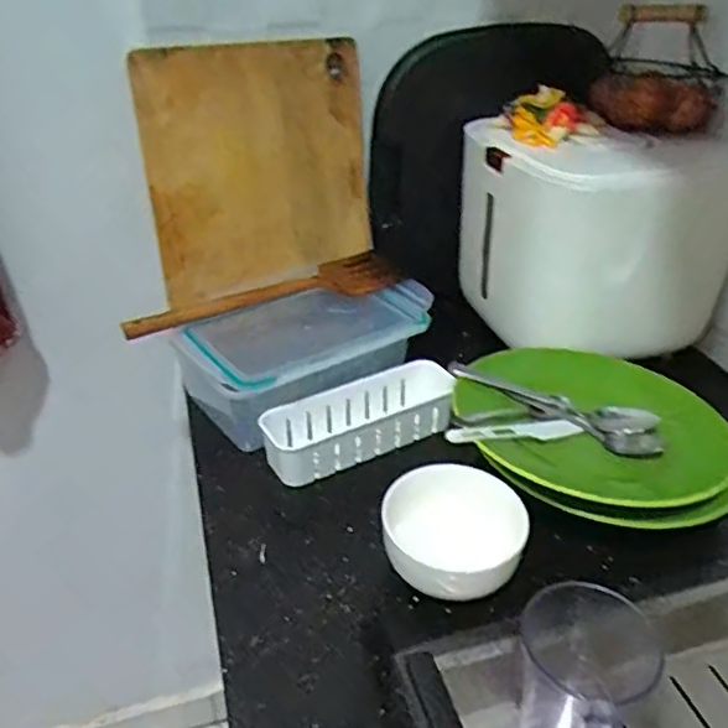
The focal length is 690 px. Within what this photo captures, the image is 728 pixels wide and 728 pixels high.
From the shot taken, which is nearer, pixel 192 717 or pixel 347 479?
pixel 347 479

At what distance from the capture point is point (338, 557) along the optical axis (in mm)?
587

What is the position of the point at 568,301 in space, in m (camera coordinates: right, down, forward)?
(0.222, -0.068, 0.749)

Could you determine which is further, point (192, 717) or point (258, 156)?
point (192, 717)

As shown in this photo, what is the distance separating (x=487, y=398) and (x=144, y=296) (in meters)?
0.87

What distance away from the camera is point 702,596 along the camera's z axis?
0.55m

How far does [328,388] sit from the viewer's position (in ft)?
2.26

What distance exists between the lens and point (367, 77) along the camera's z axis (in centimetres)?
76.7

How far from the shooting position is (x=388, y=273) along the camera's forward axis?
84.5 cm

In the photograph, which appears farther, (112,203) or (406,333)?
(112,203)

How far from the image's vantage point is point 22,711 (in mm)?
1163

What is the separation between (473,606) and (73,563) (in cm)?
76.4

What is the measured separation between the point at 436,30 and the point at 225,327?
406mm

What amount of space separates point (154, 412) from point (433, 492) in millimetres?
583

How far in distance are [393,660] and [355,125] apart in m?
0.57

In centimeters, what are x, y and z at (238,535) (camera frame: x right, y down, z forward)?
(-11.1, 15.1, 61.0)

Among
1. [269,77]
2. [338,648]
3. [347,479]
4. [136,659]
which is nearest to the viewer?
[338,648]

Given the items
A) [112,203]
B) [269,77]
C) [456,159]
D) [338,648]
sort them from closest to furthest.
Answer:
[338,648], [269,77], [456,159], [112,203]

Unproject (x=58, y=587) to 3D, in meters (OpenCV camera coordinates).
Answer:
(-0.477, 0.349, 1.080)

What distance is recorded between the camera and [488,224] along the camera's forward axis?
0.76 metres

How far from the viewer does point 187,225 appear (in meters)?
0.76

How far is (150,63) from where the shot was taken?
0.66 meters

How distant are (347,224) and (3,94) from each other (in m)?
0.38
